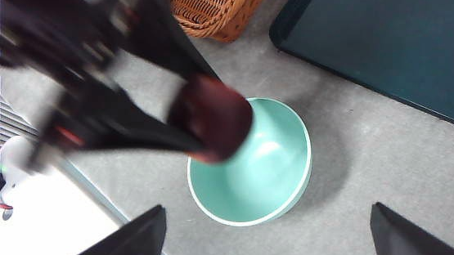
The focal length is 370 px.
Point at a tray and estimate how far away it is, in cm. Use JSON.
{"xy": [402, 25], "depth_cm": 38.6}
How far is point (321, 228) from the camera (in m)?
0.34
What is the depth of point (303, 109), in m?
0.39
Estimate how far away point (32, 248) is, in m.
0.45
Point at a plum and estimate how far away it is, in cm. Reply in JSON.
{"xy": [213, 118], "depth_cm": 23.9}
